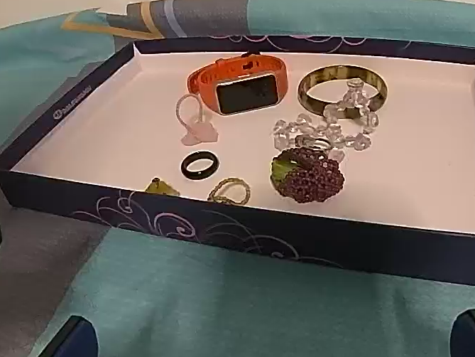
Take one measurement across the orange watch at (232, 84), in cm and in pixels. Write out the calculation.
Real span ~ 6.5 cm
Endpoints: (195, 93), (286, 73)
Span in the image = sqrt((286 - 195)**2 + (93 - 73)**2) = 93 px
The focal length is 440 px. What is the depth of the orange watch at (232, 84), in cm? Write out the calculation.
Depth = focal length * real span / span in the image = 440 * 6.5 / 93 = 30.8 cm
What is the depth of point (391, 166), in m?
0.24
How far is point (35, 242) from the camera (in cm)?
22.7
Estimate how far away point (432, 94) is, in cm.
28.9
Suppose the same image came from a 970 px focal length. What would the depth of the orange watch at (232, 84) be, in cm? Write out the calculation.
Depth = focal length * real span / span in the image = 970 * 6.5 / 93 = 67.8 cm
